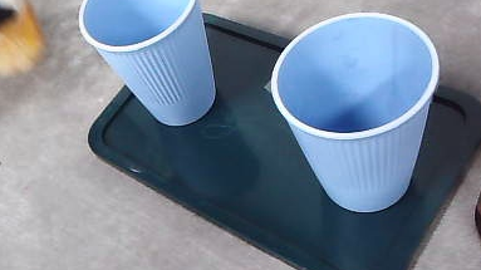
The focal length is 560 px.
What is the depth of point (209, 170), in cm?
42.1
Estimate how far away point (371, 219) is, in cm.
36.4
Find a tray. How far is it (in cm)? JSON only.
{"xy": [232, 166], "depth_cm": 41.7}
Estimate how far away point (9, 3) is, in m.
0.440
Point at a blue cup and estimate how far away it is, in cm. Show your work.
Pixel: (356, 81)
Opposite edges: (325, 189), (372, 13)
Size in pixels = √((372 - 325)² + (189 - 13)²) = 182 px
Real size ≈ 10.7 cm
Depth = focal length × real size / size in pixels = 560 × 10.7 / 182 = 32.9 cm
